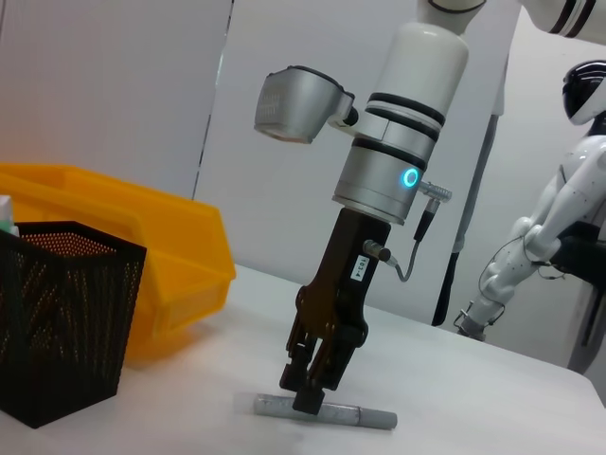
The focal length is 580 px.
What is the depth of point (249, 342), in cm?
57.1
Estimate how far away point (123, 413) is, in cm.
39.1
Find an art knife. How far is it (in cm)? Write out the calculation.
Location: (327, 412)
Edges: (253, 403), (396, 422)
Size in pixels = √((396 − 253)² + (422 − 403)²) = 144 px
Actual size ≈ 11.6 cm
Depth = focal length × actual size / size in pixels = 580 × 11.6 / 144 = 46.7 cm
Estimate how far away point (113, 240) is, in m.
0.406
